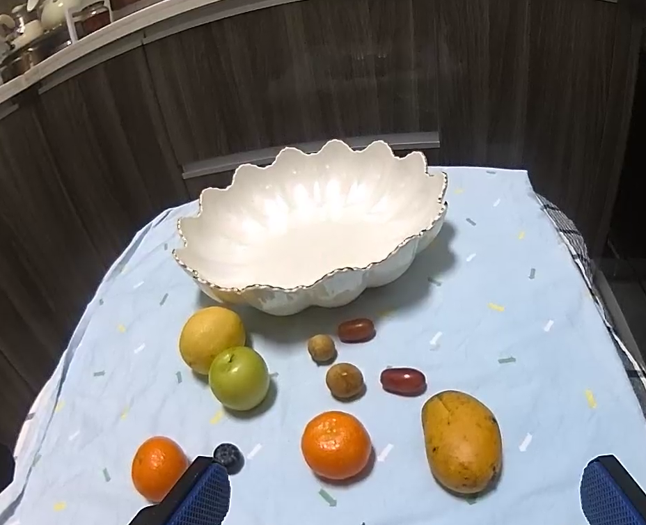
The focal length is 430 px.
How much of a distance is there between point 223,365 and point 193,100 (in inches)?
28.46

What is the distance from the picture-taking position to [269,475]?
270mm

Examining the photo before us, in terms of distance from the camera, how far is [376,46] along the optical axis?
0.74m

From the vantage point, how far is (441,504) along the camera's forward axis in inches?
8.89

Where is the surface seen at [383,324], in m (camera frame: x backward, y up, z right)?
(-0.365, -0.053, 0.052)

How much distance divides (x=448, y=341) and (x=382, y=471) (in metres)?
0.12

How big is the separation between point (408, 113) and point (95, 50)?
70.8 cm

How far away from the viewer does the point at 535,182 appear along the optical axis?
0.85m

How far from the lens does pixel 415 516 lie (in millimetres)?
223

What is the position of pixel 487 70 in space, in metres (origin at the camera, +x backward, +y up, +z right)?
(-0.728, 0.381, 0.292)

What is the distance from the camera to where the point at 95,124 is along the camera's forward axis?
904mm

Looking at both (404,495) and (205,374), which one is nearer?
(404,495)

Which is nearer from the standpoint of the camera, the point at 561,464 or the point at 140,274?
the point at 561,464

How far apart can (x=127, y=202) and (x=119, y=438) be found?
2.762 ft

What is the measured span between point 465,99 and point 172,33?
608mm

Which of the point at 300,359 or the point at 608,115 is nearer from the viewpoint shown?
the point at 300,359

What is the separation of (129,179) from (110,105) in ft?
0.65

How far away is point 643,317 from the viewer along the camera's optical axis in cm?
68.1

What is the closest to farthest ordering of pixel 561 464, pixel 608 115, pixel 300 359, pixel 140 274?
pixel 561 464 → pixel 300 359 → pixel 140 274 → pixel 608 115

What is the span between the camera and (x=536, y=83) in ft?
2.36

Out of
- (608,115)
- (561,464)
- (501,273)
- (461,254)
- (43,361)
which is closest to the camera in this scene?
(561,464)

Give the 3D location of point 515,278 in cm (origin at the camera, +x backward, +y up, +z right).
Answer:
(-37.2, -1.1, 17.7)

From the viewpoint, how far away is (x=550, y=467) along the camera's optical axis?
8.83 inches
